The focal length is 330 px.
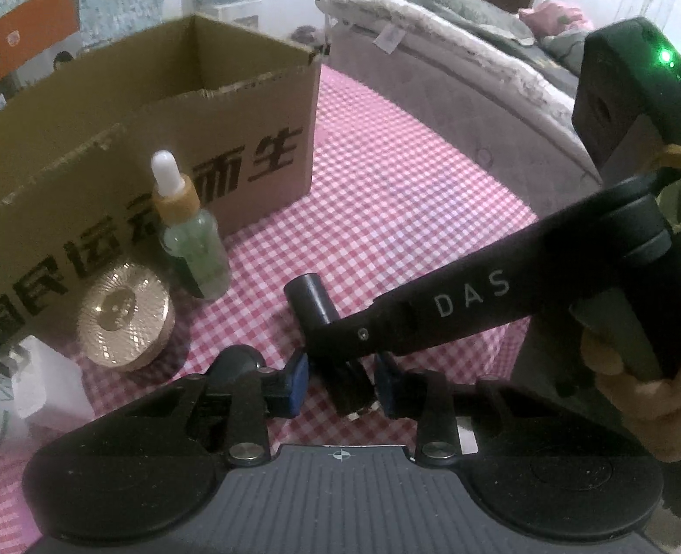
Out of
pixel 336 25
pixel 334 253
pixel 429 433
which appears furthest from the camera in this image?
pixel 336 25

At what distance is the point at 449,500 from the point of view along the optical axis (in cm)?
4.6

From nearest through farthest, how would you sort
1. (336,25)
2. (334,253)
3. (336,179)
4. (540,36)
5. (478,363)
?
(478,363), (334,253), (336,179), (336,25), (540,36)

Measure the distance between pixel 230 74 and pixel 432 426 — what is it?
287 millimetres

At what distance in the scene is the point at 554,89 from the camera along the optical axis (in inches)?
14.63

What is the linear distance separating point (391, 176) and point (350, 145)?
5.2cm

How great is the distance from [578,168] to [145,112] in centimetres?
52.9

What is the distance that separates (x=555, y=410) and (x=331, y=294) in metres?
0.14

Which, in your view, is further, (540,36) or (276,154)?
(540,36)

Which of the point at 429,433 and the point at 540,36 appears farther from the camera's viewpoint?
the point at 540,36

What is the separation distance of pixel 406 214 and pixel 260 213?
4.17 inches

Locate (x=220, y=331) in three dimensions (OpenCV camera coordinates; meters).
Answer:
(-0.068, 0.031, 0.177)

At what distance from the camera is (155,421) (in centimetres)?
6.5

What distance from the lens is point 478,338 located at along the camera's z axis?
0.19 m

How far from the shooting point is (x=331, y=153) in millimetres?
270

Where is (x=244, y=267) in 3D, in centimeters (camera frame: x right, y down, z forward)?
(-6.1, -0.6, 20.1)

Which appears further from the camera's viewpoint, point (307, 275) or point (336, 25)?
point (336, 25)

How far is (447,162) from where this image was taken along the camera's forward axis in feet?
0.92

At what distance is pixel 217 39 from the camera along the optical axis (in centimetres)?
21.2

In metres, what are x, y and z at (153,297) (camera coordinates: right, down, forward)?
(-0.090, 0.009, 0.139)

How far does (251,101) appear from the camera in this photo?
0.14 m

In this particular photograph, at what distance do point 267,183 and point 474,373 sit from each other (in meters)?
0.17

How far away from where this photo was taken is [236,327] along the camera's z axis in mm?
179
